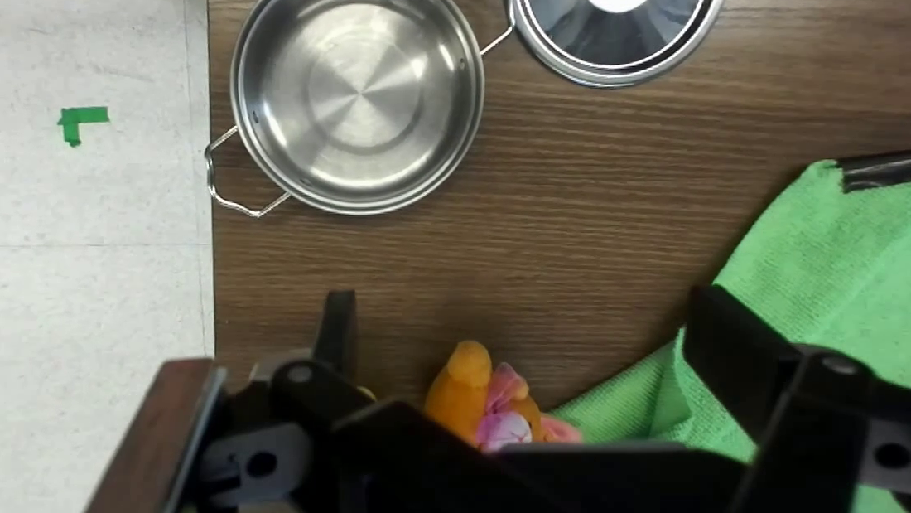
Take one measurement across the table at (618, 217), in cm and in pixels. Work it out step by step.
Real size ≈ 15.7 cm
Endpoints: (518, 41), (678, 323)
Apparent size = sqrt((678 - 518)^2 + (323 - 41)^2) = 324 px
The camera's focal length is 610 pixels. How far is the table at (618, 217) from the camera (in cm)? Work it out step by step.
Depth = focal length * real size / apparent size = 610 * 15.7 / 324 = 29.6 cm
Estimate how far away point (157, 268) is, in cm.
104.4
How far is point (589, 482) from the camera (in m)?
0.085
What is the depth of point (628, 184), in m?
0.287
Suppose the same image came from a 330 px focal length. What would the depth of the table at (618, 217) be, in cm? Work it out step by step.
Depth = focal length * real size / apparent size = 330 * 15.7 / 324 = 16.0 cm
